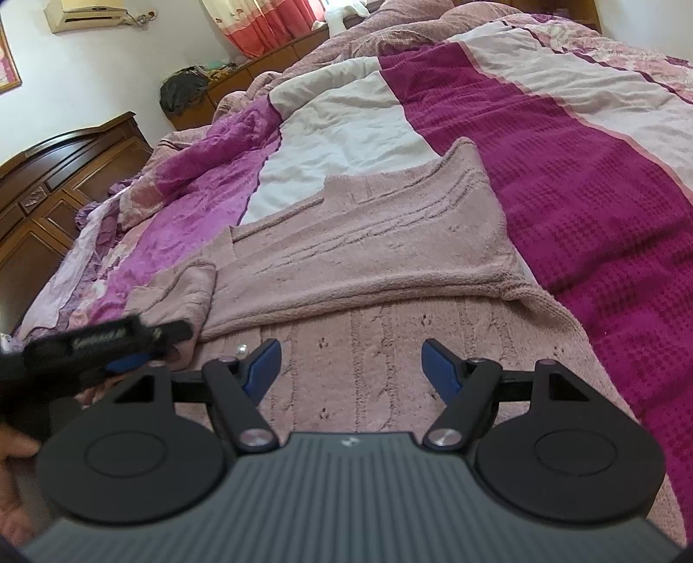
| straight-line distance the striped bedspread seen at (563, 173) to the spot at pixel (507, 289) (centimeters) | 15.0 |
| estimated 3D distance, the spot at pixel (314, 181) to the spot at pixel (502, 181) (centimeters) | 25.9 |
| further back: the spot at pixel (422, 295) or the spot at pixel (314, 181) | spot at pixel (314, 181) |
